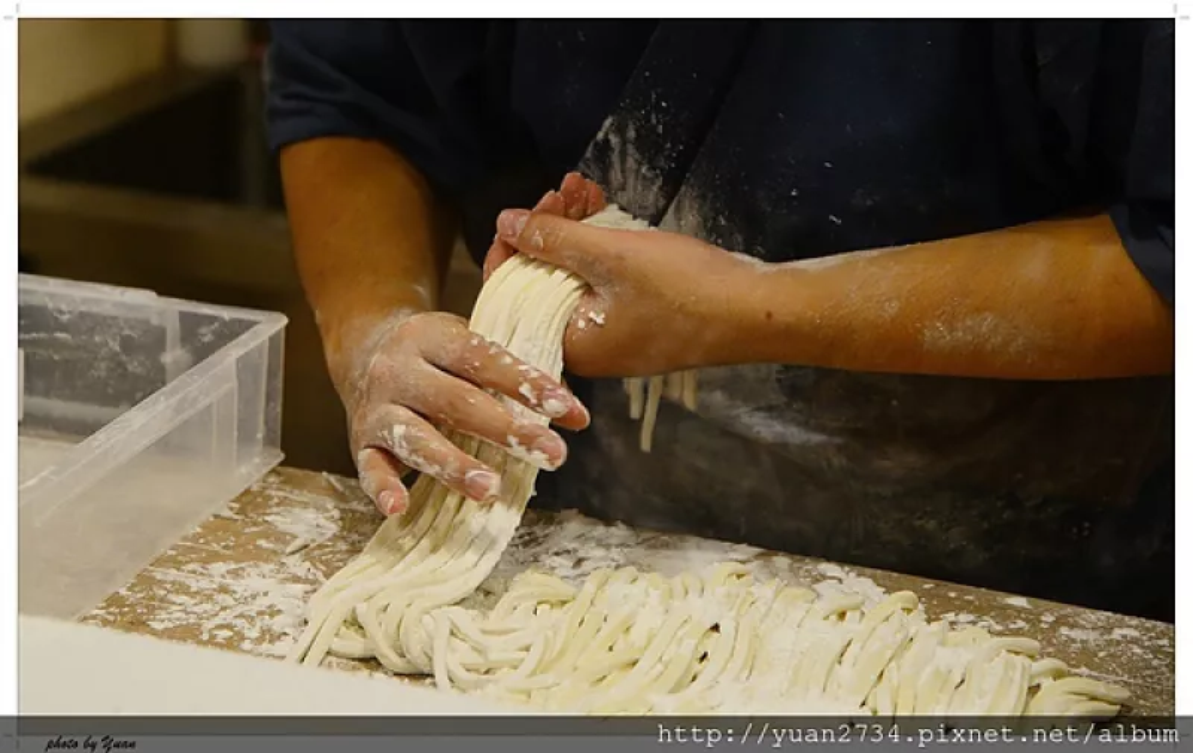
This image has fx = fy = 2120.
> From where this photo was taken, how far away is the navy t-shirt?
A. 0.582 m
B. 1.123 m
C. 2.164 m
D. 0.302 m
B. 1.123 m
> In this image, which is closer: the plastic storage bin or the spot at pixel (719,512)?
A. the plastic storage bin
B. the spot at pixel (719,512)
A. the plastic storage bin
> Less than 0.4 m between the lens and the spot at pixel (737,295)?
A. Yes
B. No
B. No
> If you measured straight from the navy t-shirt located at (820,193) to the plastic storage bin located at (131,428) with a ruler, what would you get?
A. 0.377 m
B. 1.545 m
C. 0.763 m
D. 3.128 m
A. 0.377 m
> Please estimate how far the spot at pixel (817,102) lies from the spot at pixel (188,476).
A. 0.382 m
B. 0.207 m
A. 0.382 m
